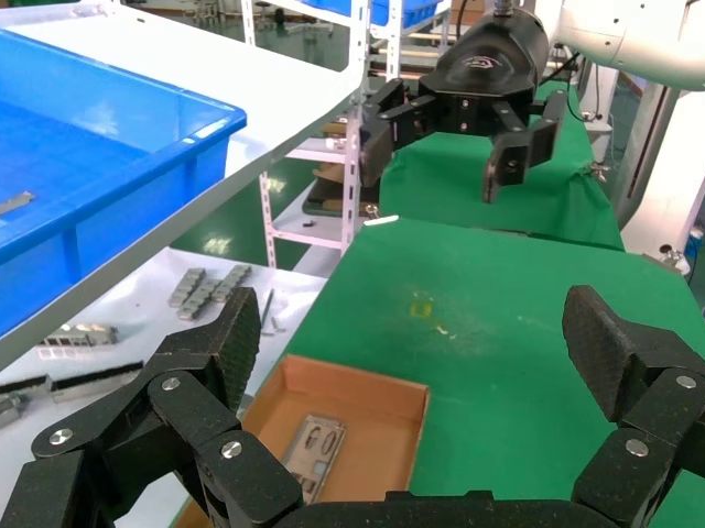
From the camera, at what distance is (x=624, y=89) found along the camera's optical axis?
14.618 ft

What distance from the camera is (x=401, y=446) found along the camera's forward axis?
1.763 feet

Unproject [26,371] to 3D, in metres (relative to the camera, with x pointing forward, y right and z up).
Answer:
(0.776, -0.513, -0.170)

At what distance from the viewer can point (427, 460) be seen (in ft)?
1.731

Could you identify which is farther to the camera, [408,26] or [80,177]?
[408,26]

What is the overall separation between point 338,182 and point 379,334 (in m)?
1.546

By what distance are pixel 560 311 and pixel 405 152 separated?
0.811 metres

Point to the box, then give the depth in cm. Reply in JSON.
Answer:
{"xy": [394, 418], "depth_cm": 57.1}

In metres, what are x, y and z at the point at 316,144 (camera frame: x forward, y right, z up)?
(1.695, -0.123, 0.419)

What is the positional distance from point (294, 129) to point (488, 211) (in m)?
0.984

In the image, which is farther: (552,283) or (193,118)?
(552,283)

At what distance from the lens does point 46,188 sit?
399mm

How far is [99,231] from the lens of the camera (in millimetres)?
323

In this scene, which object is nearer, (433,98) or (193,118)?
(433,98)

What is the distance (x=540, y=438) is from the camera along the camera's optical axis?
55.3cm

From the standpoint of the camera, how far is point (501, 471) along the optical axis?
51.7 cm

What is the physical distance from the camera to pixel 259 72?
751mm

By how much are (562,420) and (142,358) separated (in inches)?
25.59
